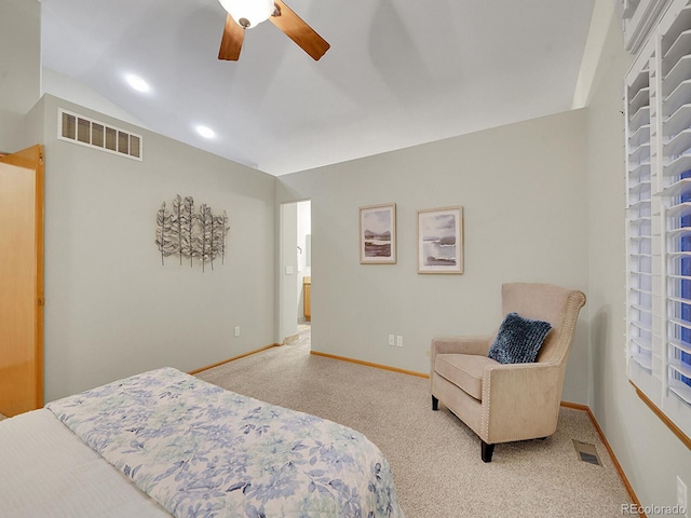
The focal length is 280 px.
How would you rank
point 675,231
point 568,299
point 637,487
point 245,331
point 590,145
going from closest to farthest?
point 675,231 → point 637,487 → point 568,299 → point 590,145 → point 245,331

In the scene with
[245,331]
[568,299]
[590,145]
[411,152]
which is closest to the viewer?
[568,299]

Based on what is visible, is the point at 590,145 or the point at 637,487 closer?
the point at 637,487

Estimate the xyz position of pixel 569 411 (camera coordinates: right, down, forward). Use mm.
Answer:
(1878, 1281, 2352)

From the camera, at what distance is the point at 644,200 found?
4.09 ft

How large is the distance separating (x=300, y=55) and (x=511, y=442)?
372 cm

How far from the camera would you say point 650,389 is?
1196 mm

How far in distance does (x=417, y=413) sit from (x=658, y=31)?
254cm

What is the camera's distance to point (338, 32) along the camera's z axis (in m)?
2.42

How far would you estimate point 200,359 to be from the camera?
3234mm

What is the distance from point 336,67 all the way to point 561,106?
8.24ft

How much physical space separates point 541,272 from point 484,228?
0.63m

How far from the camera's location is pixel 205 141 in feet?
15.8

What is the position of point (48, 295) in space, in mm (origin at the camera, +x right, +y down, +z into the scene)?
(-2299, 280, 2168)

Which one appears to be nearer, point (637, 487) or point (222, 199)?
point (637, 487)

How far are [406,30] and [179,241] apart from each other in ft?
9.65

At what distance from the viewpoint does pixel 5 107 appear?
2.38 metres

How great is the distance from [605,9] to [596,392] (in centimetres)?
269

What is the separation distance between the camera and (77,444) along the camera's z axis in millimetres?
1035

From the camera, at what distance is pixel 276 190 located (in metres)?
4.20

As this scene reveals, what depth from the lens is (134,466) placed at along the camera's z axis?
0.88m

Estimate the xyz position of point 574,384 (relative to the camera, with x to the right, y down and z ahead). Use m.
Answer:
(1.97, 1.08, 2.41)
